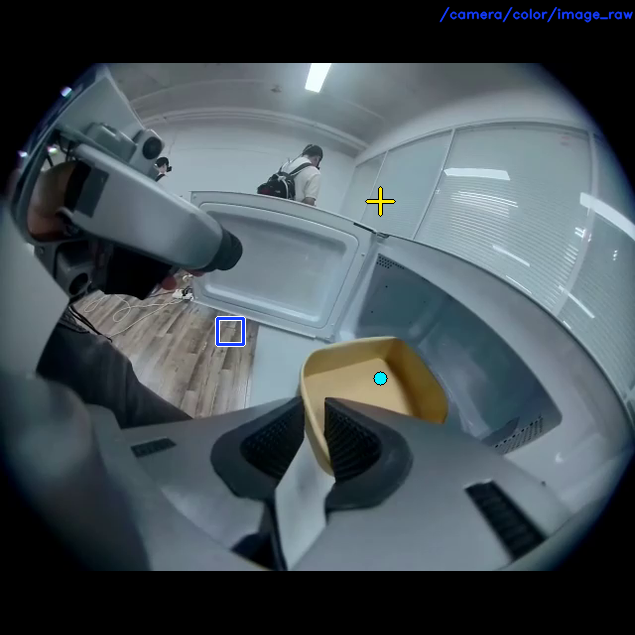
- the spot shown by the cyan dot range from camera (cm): 16.3
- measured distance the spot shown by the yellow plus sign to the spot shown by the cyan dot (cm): 200.3
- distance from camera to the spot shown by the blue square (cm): 120.3
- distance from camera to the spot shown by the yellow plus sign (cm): 137.3
